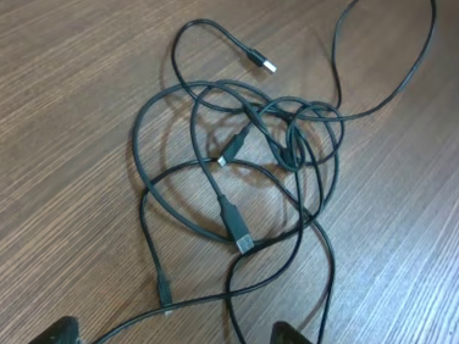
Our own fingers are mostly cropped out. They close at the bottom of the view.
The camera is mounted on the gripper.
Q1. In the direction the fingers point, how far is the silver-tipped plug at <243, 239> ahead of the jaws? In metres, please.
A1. 0.193

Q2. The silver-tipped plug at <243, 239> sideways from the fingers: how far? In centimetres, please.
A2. right 5.0

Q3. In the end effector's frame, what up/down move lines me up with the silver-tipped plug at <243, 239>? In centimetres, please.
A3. down 9.2

